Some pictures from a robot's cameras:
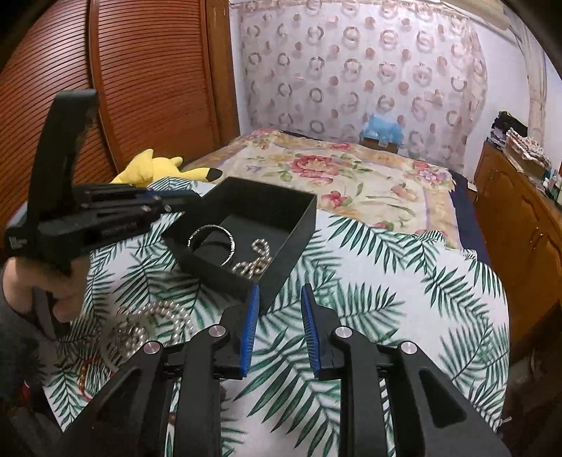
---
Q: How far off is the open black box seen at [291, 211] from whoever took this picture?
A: 26.1 cm
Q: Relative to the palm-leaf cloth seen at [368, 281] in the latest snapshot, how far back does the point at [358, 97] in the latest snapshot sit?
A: 130.5 cm
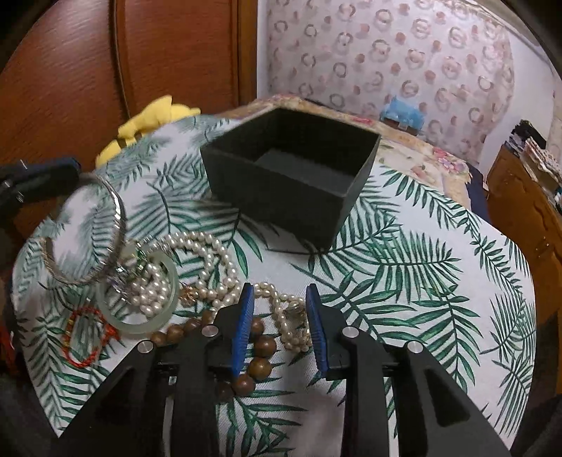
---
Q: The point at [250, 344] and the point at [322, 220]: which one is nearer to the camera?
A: the point at [250, 344]
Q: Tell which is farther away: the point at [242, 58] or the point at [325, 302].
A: the point at [242, 58]
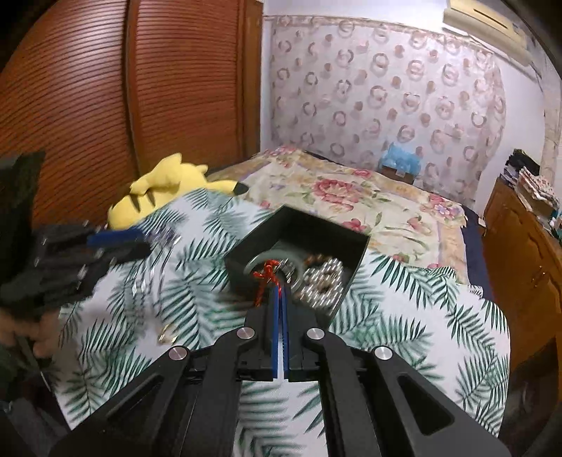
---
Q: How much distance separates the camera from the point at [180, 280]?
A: 26.7 cm
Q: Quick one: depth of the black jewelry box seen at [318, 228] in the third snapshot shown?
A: 28.8 cm
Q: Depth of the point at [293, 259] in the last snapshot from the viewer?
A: 26.6 cm
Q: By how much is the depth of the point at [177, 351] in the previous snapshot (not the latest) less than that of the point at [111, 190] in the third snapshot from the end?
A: 8.0 cm
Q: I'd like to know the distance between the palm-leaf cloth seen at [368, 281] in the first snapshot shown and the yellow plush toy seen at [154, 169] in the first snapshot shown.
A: 74.0 cm
